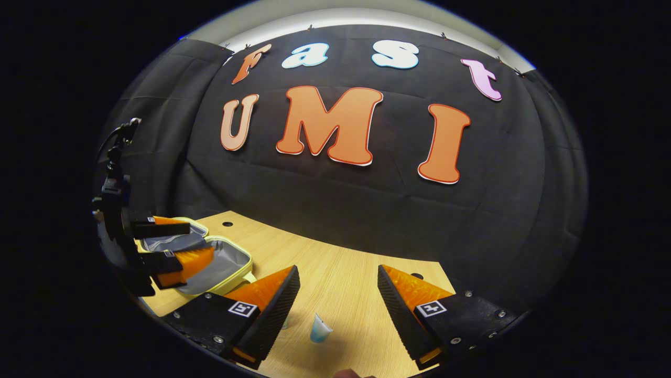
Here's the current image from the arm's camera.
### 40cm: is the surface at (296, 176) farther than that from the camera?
yep

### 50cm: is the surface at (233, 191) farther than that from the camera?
yep

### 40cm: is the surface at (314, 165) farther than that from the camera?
yep

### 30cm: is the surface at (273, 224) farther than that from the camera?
yep

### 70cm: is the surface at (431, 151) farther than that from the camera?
nope

